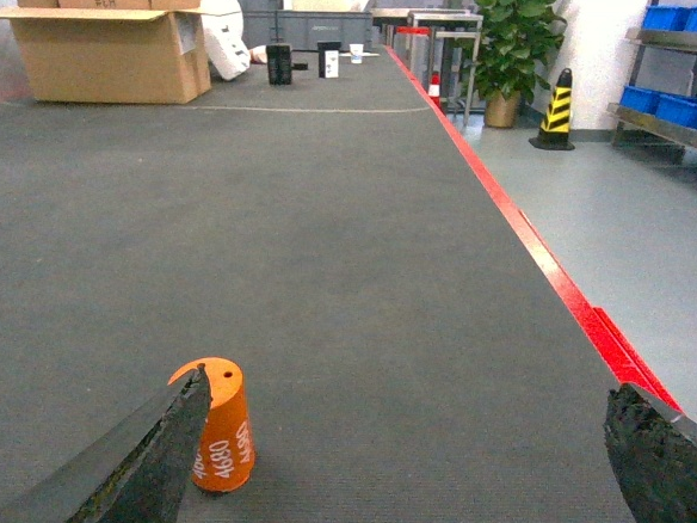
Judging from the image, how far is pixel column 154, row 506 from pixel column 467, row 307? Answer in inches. 17.8 inches
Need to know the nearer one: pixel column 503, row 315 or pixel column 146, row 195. Pixel column 503, row 315
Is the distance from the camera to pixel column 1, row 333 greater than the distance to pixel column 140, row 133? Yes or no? No
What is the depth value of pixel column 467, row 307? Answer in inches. 19.9 inches
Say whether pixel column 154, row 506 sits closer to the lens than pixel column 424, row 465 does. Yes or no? Yes
